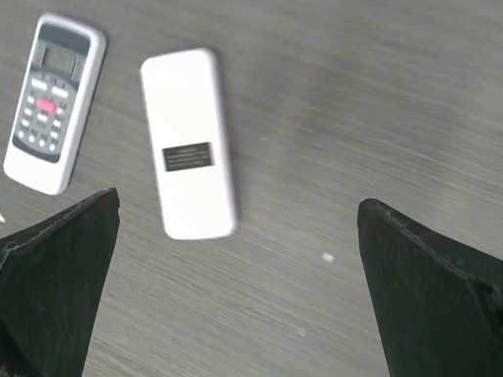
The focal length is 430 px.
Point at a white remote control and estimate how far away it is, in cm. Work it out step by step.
Position in the image: (69, 45)
Endpoints: (33, 188), (74, 22)
Size in pixels = √((74 − 33)² + (188 − 22)²) = 171 px
Real size ≈ 13.2 cm
Depth = focal length × real size ÷ size in pixels = 430 × 13.2 ÷ 171 = 33.2 cm
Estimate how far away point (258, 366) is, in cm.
32.7
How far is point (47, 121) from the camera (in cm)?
32.4
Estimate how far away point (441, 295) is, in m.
0.09
